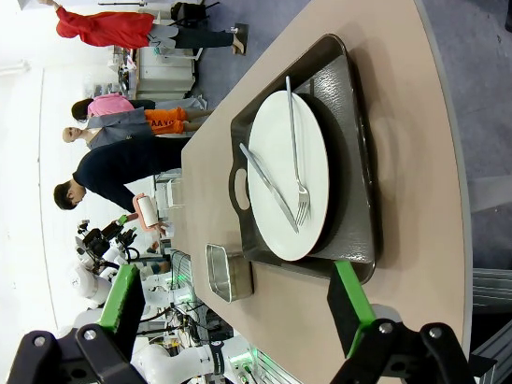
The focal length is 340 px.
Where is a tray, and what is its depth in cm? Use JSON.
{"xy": [358, 159], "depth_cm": 37.7}
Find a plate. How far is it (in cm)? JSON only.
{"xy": [316, 166], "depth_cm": 42.8}
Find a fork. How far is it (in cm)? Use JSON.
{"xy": [294, 149], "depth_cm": 46.7}
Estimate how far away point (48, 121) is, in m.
4.604
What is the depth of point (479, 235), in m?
0.944
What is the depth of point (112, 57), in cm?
506.2
